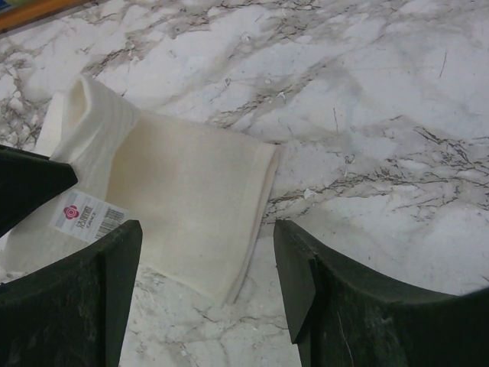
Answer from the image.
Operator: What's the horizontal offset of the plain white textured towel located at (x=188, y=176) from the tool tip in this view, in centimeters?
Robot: 2.7 cm to the left
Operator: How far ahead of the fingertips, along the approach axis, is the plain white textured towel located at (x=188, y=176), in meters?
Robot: 0.139 m
